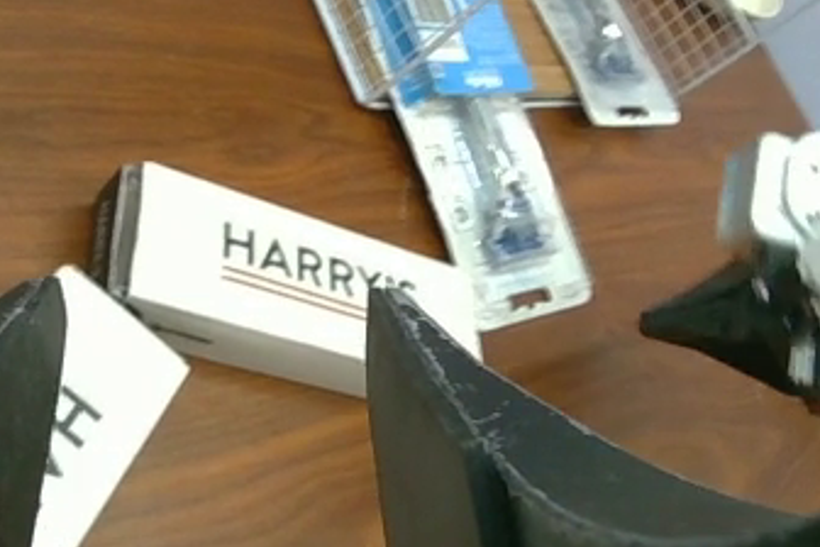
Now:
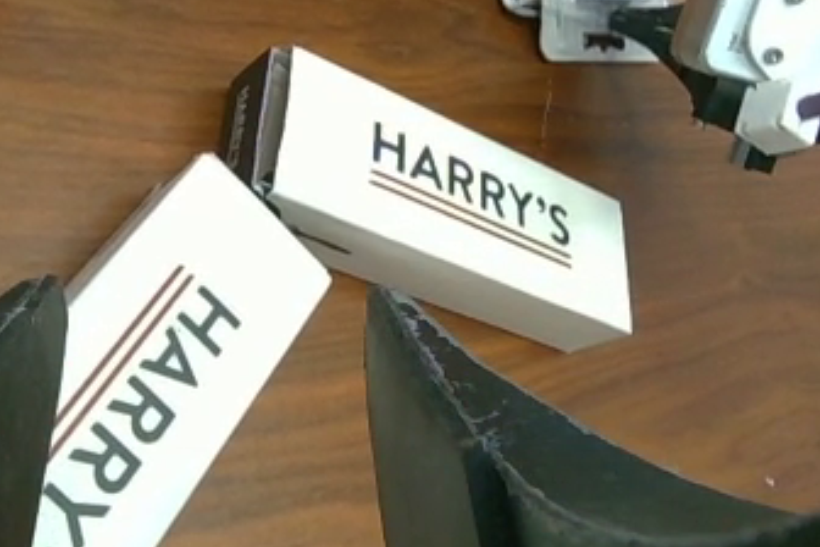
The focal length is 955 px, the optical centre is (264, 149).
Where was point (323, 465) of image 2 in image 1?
[200, 541]
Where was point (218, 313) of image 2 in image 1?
[80, 409]
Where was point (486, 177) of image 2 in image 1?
[335, 261]
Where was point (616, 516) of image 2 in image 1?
on the gripper
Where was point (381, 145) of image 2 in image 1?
[231, 242]
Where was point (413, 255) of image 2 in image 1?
[269, 339]
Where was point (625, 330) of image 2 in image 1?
hidden
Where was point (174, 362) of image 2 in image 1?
hidden
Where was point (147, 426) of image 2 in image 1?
hidden
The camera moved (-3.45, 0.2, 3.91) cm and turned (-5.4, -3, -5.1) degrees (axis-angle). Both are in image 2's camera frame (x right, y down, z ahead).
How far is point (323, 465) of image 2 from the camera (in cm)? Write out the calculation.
Match in image 1: (200, 541)
Lens distortion: small
Corrected for the turn = (200, 541) rotated by (5.4, 3, 5.1) degrees = (222, 434)
Disparity in x = 222 - 323 = -101 px
Pixels from centre = 222 - 264 = -42 px
Depth = (focal length × move right - pixels from centre × move ahead) / disparity = (955 × (-3.45) - (-42) × 3.91) / (-101) = (-3294.75 - (-164.22)) / (-101) = -3130.53 / (-101) = 31.0 cm
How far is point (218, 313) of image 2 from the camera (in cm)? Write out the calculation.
Match in image 1: (80, 409)
Lens distortion: small
Corrected for the turn = (80, 409) rotated by (5.4, 3, 5.1) degrees = (117, 298)
Disparity in x = 117 - 218 = -101 px
Pixels from centre = 117 - 264 = -147 px
Depth = (focal length × move right - pixels from centre × move ahead) / disparity = (955 × (-3.45) - (-147) × 3.91) / (-101) = (-3294.75 - (-574.77)) / (-101) = -2719.98 / (-101) = 26.9 cm
